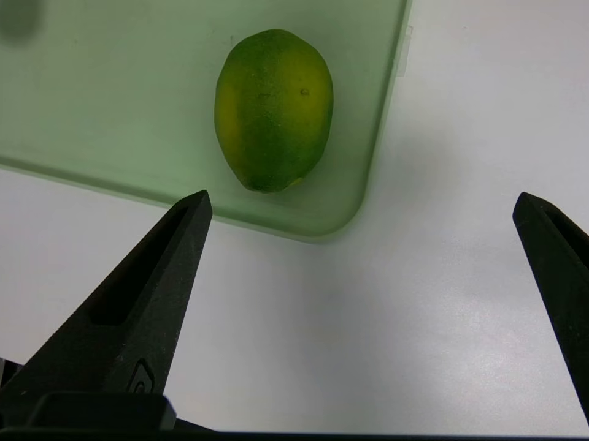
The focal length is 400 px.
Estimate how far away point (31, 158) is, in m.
0.282
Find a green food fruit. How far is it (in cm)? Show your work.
Position in the image: (275, 95)
Edge pixels: (273, 29), (273, 191)
Apparent span = 191 - 29 = 162 px
Physical span ~ 8.0 cm
Distance from the camera = focal length * physical span / apparent span = 400 * 8.0 / 162 = 19.8 cm
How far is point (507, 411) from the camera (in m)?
0.236
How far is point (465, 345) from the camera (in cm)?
23.9
